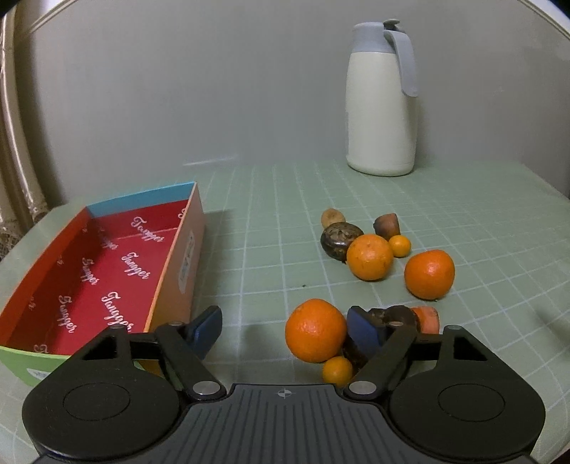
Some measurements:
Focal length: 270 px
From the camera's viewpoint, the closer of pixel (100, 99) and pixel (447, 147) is pixel (100, 99).
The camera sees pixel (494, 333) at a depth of 153 millimeters.
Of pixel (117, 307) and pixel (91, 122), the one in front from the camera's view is pixel (117, 307).
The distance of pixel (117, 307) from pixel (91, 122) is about 509 millimeters.
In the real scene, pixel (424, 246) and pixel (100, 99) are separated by 666 millimeters, point to point.
